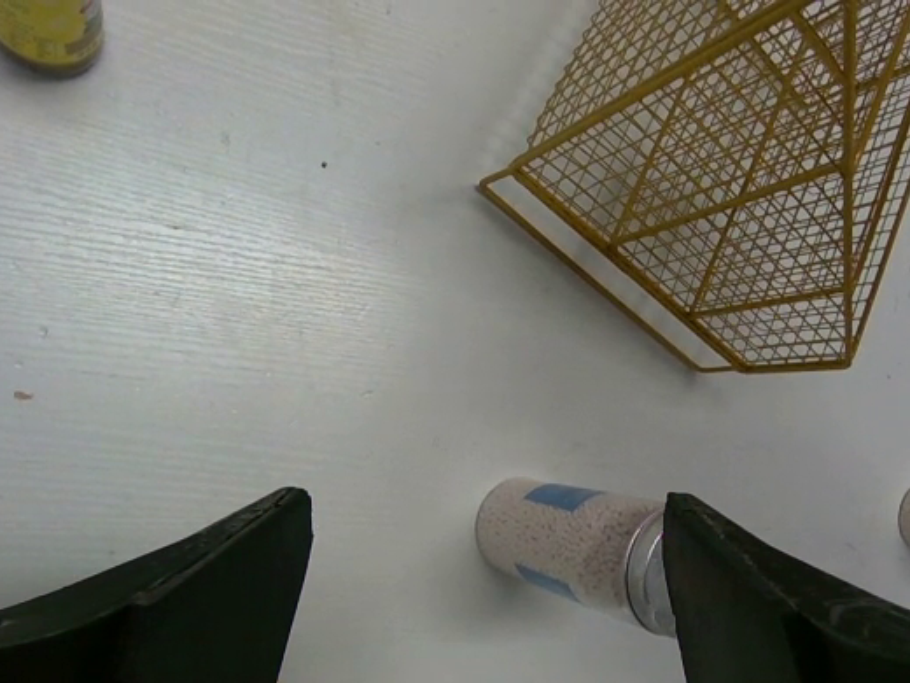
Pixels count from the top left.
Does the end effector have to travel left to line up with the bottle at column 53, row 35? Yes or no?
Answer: Yes
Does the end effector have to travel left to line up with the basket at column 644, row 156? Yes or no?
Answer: No
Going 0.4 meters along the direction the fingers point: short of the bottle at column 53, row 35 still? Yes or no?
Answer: No
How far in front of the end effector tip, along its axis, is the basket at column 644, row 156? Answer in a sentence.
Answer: Ignoring sideways offset, the basket at column 644, row 156 is ahead of the fingertips along the gripper's pointing direction by 358 millimeters.
